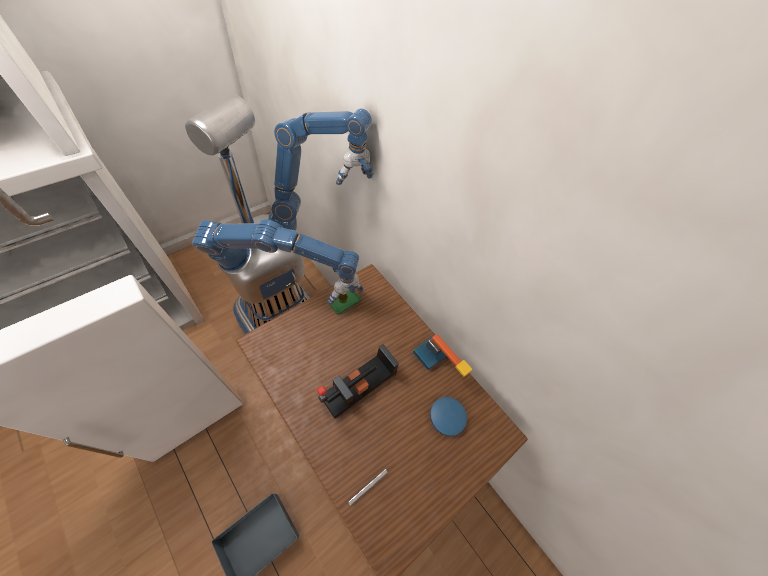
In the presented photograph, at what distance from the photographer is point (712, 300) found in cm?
64.6

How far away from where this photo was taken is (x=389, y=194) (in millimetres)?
1349

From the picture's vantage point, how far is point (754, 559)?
2.756 feet

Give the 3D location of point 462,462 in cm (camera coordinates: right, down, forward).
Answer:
(28.4, 63.0, 123.3)

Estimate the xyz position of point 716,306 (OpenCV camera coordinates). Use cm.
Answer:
(62.9, 3.5, 64.5)

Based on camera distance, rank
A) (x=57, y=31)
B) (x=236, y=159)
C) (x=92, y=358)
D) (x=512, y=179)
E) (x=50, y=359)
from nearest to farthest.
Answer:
(x=512, y=179) < (x=50, y=359) < (x=92, y=358) < (x=57, y=31) < (x=236, y=159)

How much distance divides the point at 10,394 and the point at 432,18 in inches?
59.56

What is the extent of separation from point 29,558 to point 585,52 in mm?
2810

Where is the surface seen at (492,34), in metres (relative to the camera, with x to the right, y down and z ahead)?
(0.233, -0.544, 0.733)

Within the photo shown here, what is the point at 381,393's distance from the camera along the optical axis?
1.335 metres

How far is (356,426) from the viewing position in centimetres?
126.0

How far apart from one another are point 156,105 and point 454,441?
89.15 inches

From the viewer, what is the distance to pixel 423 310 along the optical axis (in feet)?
5.221

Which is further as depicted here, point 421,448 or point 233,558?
point 233,558

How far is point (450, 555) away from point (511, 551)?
13.09 inches

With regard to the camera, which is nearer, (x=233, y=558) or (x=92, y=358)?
(x=92, y=358)

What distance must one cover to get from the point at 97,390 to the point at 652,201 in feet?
5.452

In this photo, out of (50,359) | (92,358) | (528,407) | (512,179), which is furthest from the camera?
(528,407)

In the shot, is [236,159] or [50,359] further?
[236,159]

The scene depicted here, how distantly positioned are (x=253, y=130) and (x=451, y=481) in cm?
232.6

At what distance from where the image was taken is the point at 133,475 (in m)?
1.810

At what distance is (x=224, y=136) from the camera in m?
1.090

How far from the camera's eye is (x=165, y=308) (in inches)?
89.39
